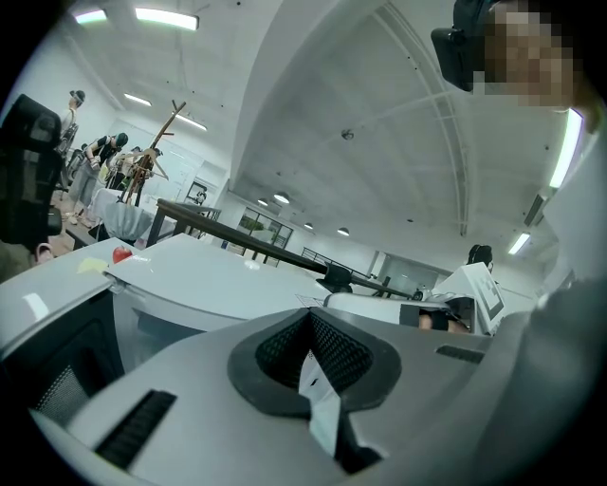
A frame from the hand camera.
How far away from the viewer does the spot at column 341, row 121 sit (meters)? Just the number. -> 1.485
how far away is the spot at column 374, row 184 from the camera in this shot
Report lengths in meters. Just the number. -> 2.344
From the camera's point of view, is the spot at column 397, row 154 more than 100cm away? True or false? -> True.
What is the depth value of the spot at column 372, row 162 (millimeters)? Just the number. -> 1937
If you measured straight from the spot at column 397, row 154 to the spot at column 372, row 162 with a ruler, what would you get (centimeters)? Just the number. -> 41.3
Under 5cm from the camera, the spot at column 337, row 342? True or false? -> False.
